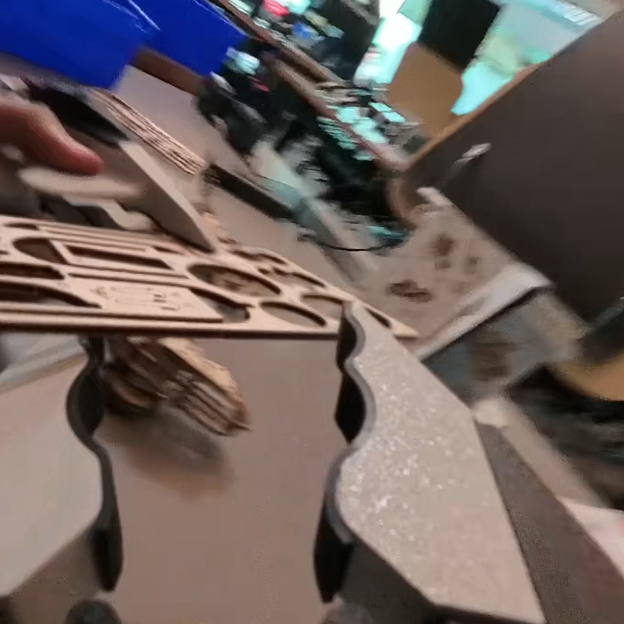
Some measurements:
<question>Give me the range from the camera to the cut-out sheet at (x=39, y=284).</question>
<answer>About 105 millimeters.</answer>
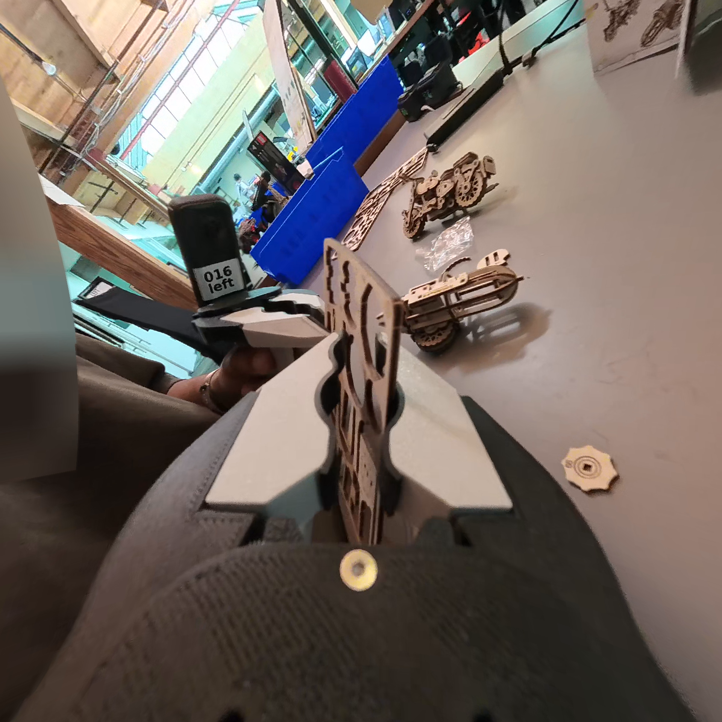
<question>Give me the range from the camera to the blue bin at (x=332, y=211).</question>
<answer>About 648 millimeters.</answer>
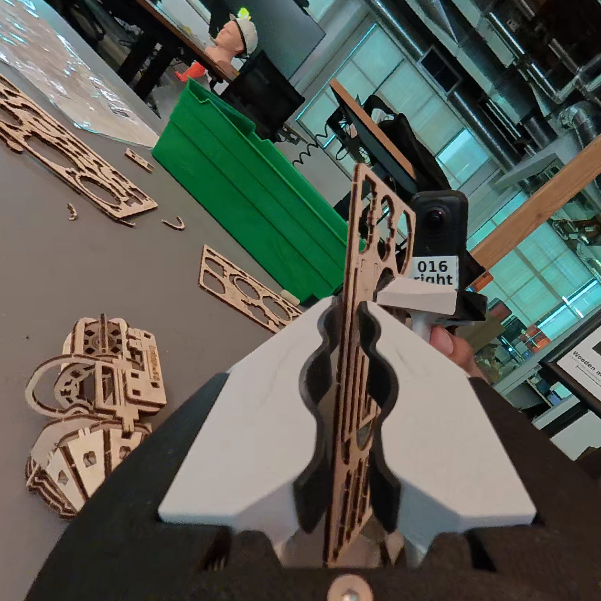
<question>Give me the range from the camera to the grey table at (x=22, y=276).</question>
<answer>About 236 millimeters.</answer>
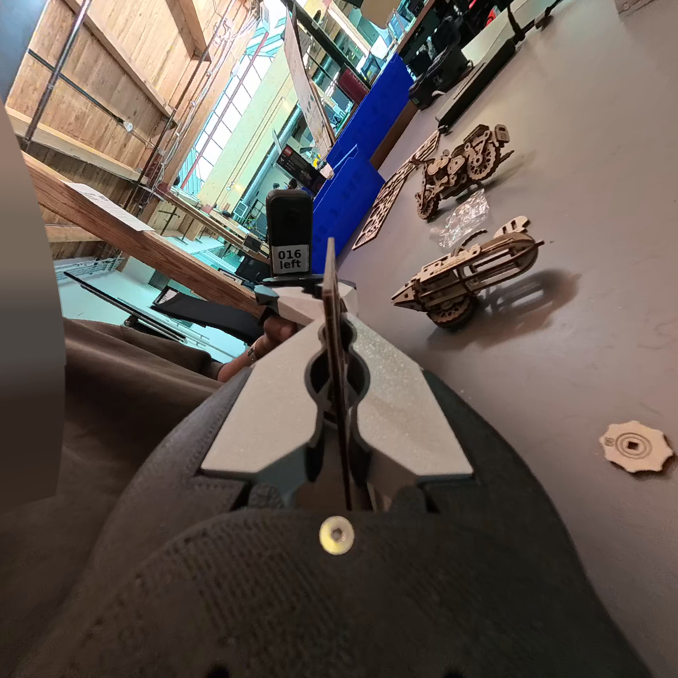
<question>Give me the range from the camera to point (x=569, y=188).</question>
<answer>About 213 millimeters.</answer>
